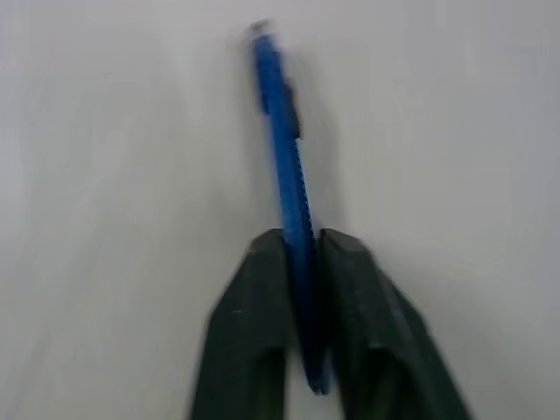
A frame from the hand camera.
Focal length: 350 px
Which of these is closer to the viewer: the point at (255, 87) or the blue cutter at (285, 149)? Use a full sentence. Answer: In the depth comparison of the point at (255, 87) and the blue cutter at (285, 149), the closer one is the blue cutter at (285, 149).
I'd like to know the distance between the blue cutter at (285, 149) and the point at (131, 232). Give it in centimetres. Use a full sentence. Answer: The actual distance between the blue cutter at (285, 149) and the point at (131, 232) is close to 5.6 centimetres.
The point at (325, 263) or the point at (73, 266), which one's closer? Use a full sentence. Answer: Comparing how far the point at (73, 266) and the point at (325, 263) are from the camera, the nearer is the point at (325, 263).
